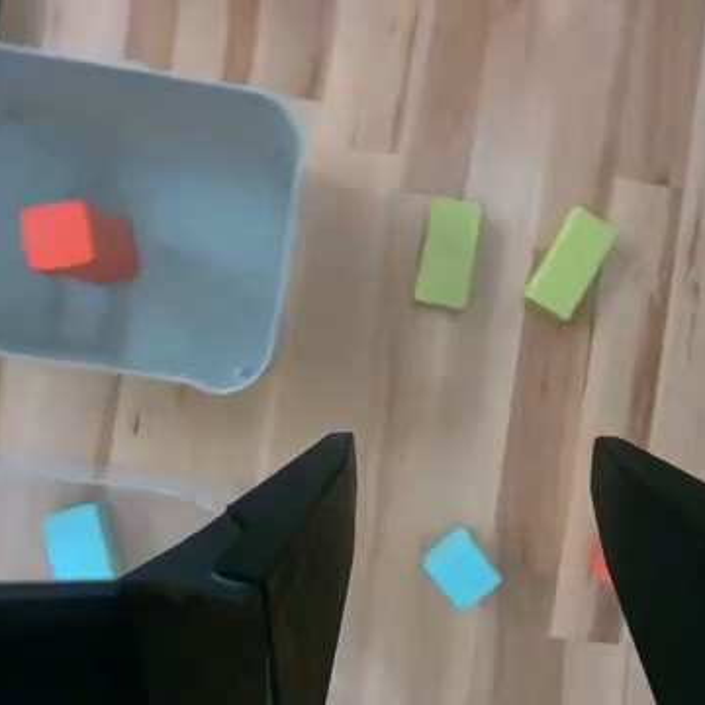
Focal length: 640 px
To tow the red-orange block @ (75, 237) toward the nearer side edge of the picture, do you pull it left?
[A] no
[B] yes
B

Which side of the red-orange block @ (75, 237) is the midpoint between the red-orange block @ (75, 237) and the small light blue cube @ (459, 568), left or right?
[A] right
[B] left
A

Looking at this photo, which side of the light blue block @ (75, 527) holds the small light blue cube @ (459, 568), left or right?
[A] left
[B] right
B

